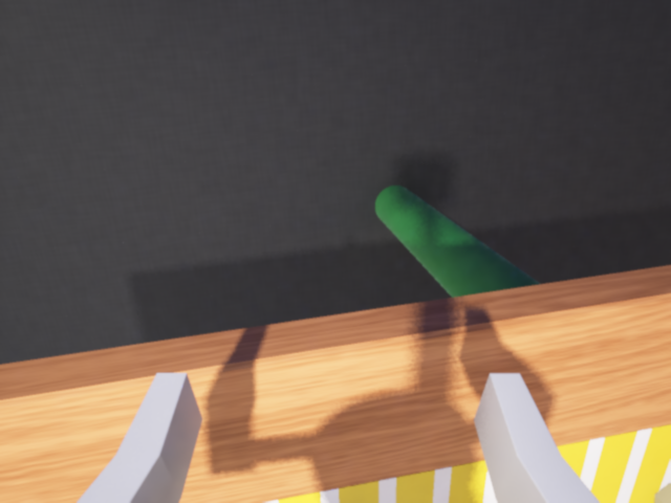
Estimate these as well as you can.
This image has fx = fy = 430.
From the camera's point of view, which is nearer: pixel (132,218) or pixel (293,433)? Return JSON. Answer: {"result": "pixel (293,433)"}
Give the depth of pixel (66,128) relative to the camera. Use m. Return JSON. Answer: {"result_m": 0.794}
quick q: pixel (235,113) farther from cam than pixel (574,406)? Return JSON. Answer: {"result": true}
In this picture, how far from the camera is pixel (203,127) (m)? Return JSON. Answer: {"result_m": 0.836}
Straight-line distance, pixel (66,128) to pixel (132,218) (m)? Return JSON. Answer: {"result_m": 0.198}
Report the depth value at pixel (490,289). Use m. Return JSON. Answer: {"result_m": 0.520}
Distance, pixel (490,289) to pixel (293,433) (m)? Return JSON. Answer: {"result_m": 0.387}
